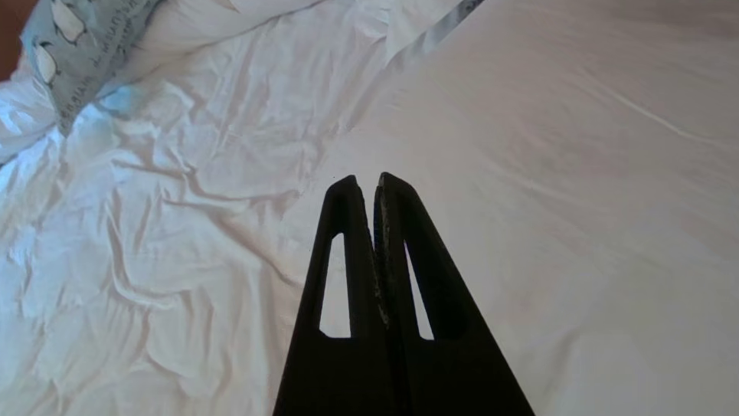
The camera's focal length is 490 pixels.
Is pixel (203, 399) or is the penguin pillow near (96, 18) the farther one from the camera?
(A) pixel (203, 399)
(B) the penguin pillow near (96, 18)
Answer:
(B) the penguin pillow near (96, 18)
